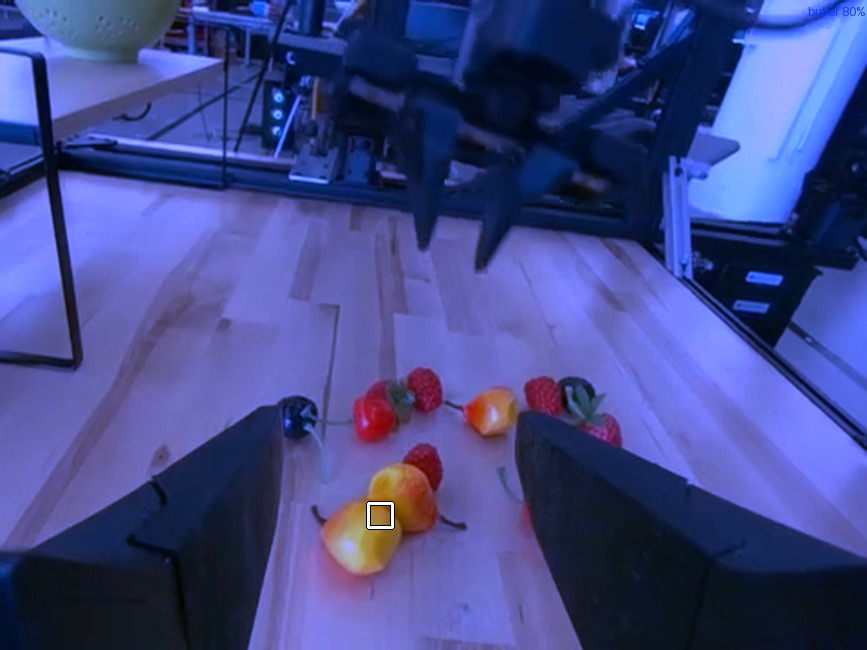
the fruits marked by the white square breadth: 0.031 m
